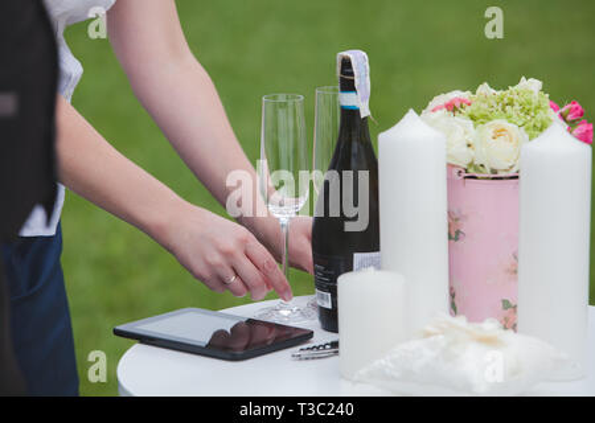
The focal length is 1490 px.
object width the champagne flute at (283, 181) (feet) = 0.2
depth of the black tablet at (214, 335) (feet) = 5.4
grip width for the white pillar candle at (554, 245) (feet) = 0.2
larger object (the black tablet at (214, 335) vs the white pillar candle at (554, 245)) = white pillar candle
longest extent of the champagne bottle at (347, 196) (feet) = 1.0
